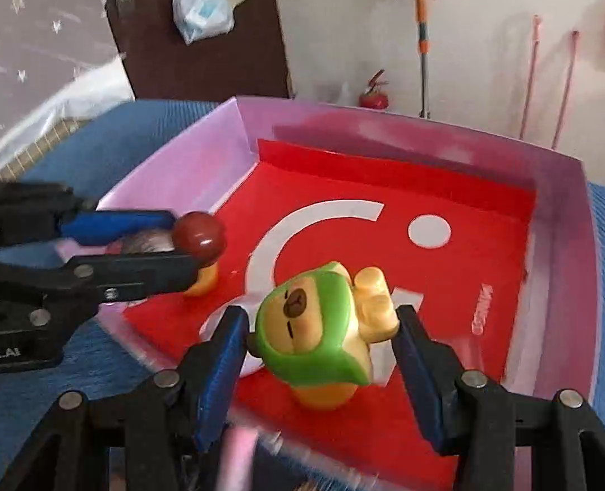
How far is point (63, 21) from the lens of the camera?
1.736 feet

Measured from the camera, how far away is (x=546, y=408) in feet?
0.20

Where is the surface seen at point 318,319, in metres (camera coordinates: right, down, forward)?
(0.005, 0.021, 0.098)

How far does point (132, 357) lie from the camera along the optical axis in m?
0.22

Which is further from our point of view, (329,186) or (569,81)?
(569,81)

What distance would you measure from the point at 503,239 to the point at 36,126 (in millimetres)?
890

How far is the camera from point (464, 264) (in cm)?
22.1

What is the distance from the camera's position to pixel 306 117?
28.8cm

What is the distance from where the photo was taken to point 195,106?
486 millimetres

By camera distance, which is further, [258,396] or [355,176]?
[355,176]

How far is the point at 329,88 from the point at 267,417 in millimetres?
1529

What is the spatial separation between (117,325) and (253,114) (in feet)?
0.75

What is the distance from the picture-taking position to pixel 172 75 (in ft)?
3.12

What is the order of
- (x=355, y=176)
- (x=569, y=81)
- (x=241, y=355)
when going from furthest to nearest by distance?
(x=569, y=81) → (x=355, y=176) → (x=241, y=355)

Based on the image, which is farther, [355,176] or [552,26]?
[552,26]

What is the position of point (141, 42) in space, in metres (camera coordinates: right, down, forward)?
(-0.481, -0.581, 0.796)

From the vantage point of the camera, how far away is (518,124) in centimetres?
109.3

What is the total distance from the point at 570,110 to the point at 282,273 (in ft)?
4.31

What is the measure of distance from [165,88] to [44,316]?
1071 millimetres

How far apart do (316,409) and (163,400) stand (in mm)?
128

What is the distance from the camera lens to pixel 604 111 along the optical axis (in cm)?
82.8

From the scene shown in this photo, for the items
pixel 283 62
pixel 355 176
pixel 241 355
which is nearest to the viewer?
pixel 241 355

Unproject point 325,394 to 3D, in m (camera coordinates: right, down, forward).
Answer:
(0.011, 0.077, 0.167)
